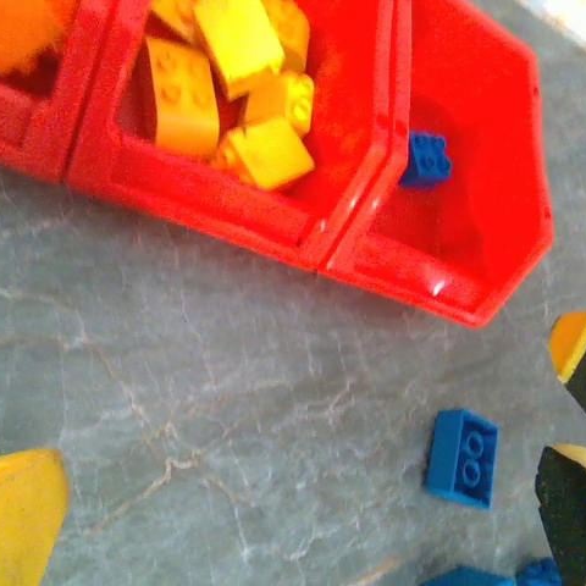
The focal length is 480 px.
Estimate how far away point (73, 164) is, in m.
0.18
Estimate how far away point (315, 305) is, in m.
0.27
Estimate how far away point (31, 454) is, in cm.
8.7
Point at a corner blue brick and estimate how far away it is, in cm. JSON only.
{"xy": [462, 463], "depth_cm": 26.9}
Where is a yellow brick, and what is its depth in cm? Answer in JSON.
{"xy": [239, 36], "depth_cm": 22.9}
